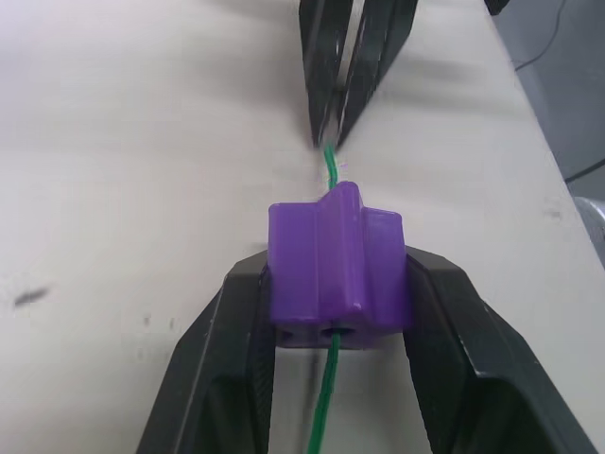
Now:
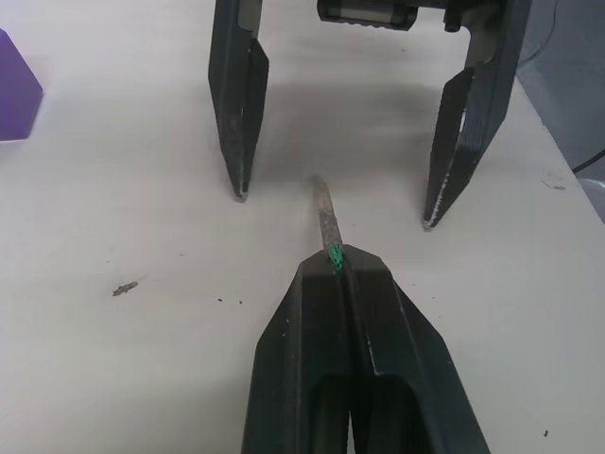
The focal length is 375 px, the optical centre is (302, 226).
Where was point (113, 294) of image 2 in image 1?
[16, 304]
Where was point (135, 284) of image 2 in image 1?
[44, 291]
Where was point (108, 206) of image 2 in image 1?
[26, 191]
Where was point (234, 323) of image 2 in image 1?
[160, 351]
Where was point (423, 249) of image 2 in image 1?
hidden
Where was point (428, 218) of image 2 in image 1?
moved
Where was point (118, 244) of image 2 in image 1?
[31, 239]
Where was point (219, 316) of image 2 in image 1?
[142, 340]
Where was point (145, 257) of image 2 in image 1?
[62, 259]
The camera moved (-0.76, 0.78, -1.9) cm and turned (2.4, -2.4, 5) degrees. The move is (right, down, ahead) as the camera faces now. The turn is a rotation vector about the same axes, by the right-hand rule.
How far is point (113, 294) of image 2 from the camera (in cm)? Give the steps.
Same point in image 1: (16, 304)
Lens distortion: small
Without the rotation = (16, 304) rotated by (-2.4, 2.4, -5) degrees = (45, 342)
Parallax in x = 45 - 113 = -68 px
Pixels from centre = 45 - 302 = -257 px
Depth = (focal length * move right - pixels from centre * move ahead) / parallax = (375 * (-0.76) - (-257) * (-1.9)) / (-68) = (-285 - 488.3) / (-68) = -773.3 / (-68) = 11.4 cm
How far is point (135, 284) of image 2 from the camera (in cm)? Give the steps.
Same point in image 1: (44, 291)
Lens distortion: small
Without the rotation = (44, 291) rotated by (-2.4, 2.4, -5) degrees = (71, 327)
Parallax in x = 71 - 135 = -64 px
Pixels from centre = 71 - 302 = -231 px
Depth = (focal length * move right - pixels from centre * move ahead) / parallax = (375 * (-0.76) - (-231) * (-1.9)) / (-64) = (-285 - 438.9) / (-64) = -723.9 / (-64) = 11.3 cm
